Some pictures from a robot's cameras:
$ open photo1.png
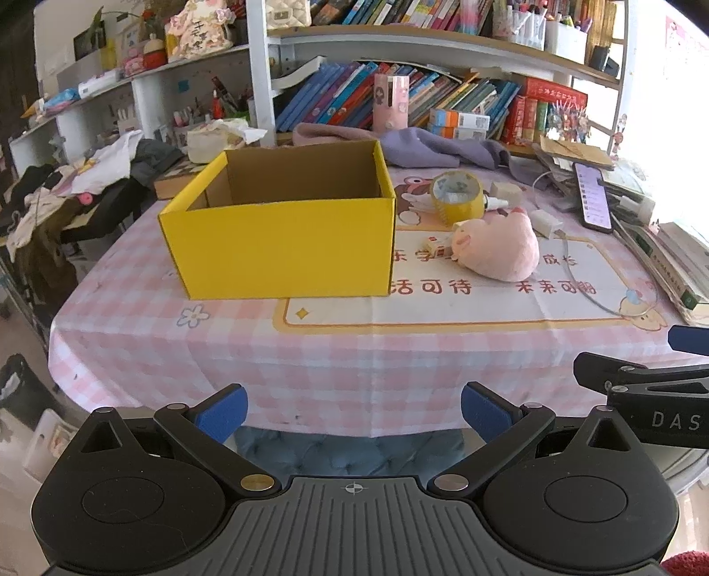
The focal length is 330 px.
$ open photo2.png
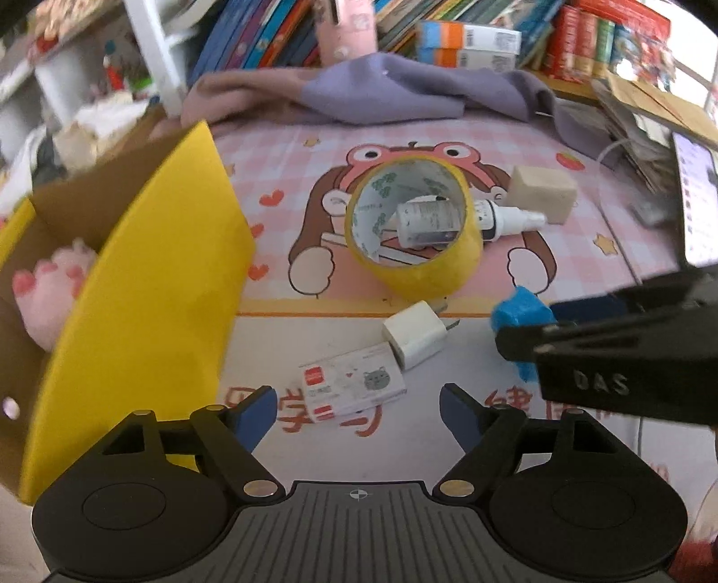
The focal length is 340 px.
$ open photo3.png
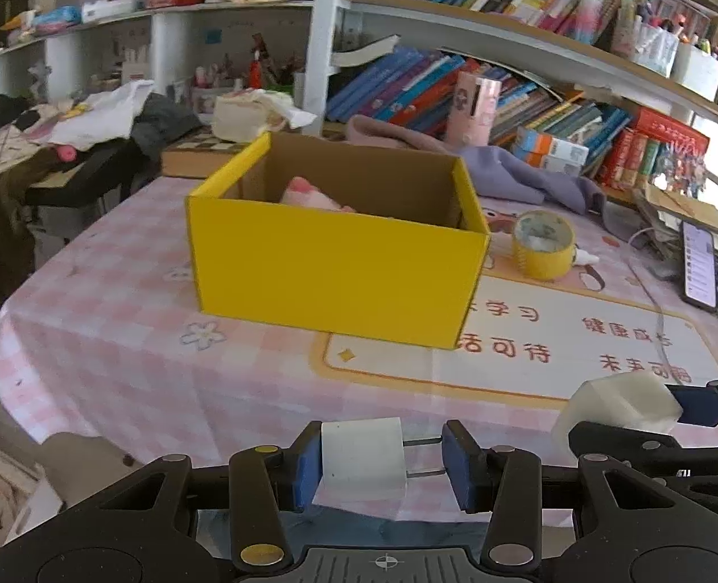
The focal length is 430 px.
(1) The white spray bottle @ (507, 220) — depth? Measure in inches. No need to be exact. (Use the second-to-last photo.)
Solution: around 9 inches
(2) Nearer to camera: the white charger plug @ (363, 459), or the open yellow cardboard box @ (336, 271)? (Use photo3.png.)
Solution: the white charger plug
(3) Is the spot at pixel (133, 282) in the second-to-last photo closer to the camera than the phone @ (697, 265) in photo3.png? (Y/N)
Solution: Y
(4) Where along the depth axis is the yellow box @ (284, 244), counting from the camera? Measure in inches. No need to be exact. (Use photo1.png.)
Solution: around 12 inches
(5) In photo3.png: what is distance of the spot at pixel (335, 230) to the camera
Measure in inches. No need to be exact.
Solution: around 12 inches
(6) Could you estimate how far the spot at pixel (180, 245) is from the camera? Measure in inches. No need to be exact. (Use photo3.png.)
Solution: around 18 inches
